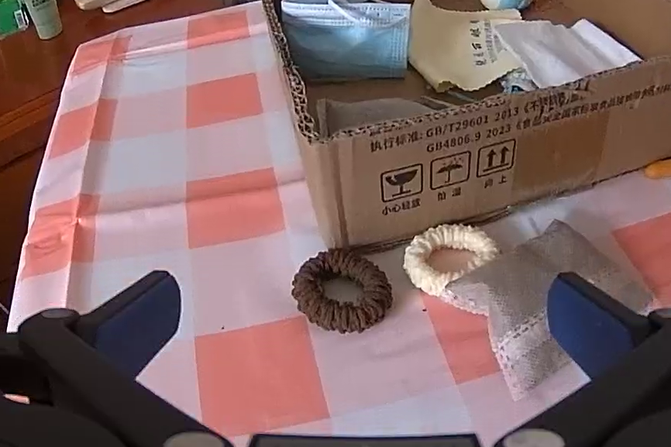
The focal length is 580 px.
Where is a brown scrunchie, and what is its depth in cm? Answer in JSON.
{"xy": [329, 314], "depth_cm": 25.1}
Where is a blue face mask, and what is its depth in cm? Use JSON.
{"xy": [342, 34], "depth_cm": 36.4}
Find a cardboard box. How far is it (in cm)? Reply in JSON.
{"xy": [385, 181], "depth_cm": 26.4}
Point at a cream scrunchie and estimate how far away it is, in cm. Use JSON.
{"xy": [445, 237], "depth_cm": 28.4}
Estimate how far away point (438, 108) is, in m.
0.34
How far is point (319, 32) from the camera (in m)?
0.37
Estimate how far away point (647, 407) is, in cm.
6.7
